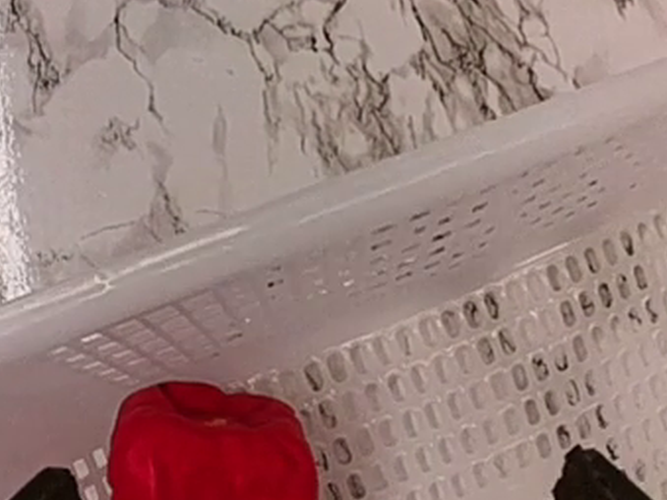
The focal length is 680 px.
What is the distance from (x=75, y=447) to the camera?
0.23 metres

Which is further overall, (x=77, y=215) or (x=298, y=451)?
(x=77, y=215)

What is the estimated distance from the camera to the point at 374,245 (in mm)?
181

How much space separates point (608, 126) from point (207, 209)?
157mm

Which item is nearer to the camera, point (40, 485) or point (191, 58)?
point (40, 485)

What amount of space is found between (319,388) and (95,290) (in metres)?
0.12

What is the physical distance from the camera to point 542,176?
0.18 m

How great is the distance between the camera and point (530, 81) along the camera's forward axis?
0.923 ft

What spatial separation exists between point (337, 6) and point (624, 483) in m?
0.24

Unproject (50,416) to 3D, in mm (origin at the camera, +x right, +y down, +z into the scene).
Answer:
(-89, 55, 199)

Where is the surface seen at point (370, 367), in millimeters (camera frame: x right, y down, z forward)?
(15, 46, 264)

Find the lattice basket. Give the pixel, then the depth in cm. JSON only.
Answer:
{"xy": [343, 211], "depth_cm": 16.4}

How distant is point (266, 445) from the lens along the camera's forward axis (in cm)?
19.7

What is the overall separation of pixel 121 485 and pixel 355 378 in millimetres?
105

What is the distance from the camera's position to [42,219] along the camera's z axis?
261mm

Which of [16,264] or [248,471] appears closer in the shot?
[248,471]

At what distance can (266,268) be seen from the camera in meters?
0.17

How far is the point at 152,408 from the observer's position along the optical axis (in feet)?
0.66
